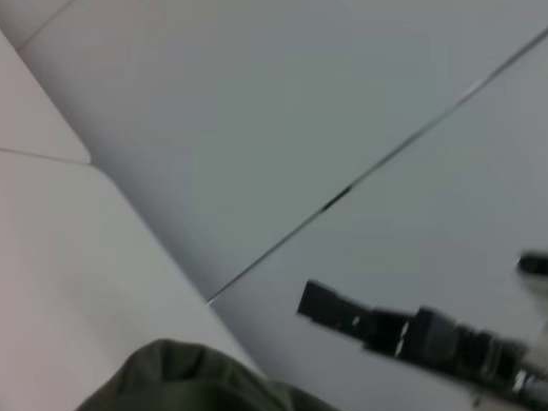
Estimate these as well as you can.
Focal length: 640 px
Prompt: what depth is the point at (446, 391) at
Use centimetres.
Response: 70.6 centimetres

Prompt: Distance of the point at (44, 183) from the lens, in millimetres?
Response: 586 millimetres

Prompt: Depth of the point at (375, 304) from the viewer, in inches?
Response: 28.3 inches

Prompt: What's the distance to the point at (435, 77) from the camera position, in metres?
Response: 0.702 metres

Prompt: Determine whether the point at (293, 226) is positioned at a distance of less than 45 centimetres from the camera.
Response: No

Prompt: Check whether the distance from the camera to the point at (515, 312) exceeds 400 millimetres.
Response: Yes

